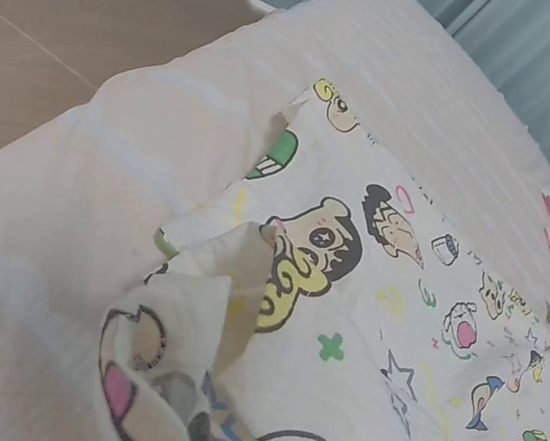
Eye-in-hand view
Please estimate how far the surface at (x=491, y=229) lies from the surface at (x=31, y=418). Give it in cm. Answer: 44.6 cm
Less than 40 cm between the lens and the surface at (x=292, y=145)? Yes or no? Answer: yes
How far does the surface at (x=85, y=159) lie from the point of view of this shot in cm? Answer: 14.3 cm
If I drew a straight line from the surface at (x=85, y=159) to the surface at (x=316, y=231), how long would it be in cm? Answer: 11.7 cm
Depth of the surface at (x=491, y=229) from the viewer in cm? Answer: 40.2 cm
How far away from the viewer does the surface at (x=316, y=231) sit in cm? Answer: 19.3 cm
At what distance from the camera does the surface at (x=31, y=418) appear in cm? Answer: 8.2 cm
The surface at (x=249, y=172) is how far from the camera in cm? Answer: 19.2 cm
